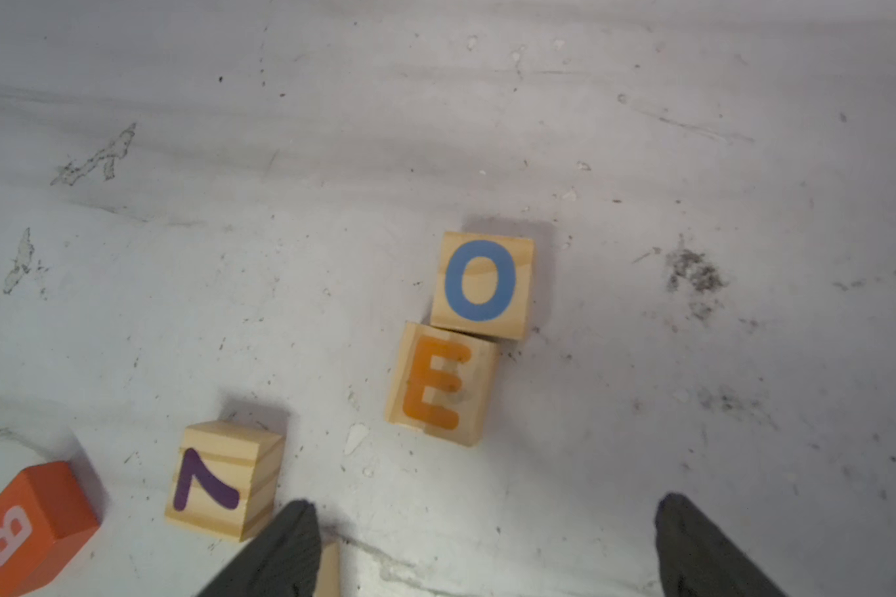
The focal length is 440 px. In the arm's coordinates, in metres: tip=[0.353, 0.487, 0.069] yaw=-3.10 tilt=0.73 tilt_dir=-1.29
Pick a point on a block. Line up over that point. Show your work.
Block: pixel (35, 527)
Where the gripper would land: (513, 479)
Gap right in the image ~ -0.165 m
Gap up in the image ~ -0.019 m
Image right, in the arm's axes = (cos(yaw), sin(yaw)) = (cos(-3.10), sin(-3.10)) = (-0.999, -0.042)
Image up, in the arm's axes = (-sin(yaw), cos(yaw)) = (0.042, -0.999)
Move = gap right * image right + gap up * image up = -0.165 * (-0.999, -0.042) + (-0.019) * (0.042, -0.999) = (0.164, 0.026) m
Target = tip + move = (0.353, 0.487) + (0.164, 0.026) = (0.517, 0.513) m
Length of the move = sqrt(0.164**2 + 0.026**2) = 0.166 m
Lined up to begin with (within 0.02 m)? 0.166 >= 0.02, so no
